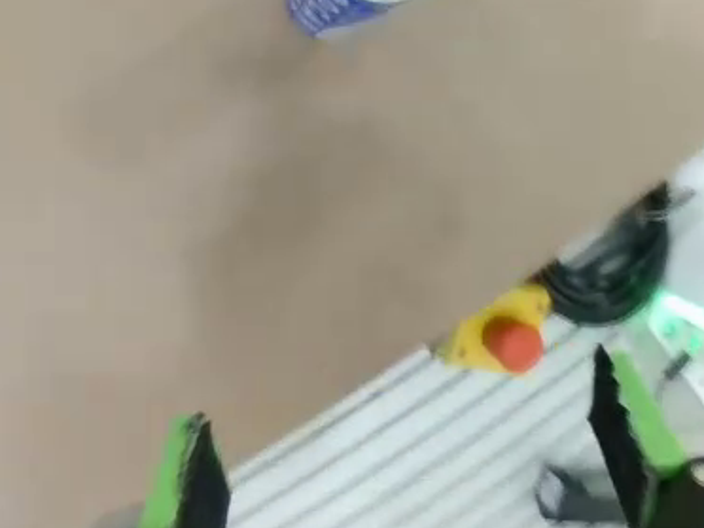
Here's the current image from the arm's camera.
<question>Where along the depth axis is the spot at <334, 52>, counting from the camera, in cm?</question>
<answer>39.2 cm.</answer>
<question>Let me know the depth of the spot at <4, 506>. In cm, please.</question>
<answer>39.8 cm.</answer>
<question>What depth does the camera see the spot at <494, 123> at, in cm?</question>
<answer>42.3 cm.</answer>
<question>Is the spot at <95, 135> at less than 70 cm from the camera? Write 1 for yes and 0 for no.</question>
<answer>1</answer>
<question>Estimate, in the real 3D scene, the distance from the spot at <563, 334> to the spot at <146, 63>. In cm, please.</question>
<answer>43.1 cm.</answer>
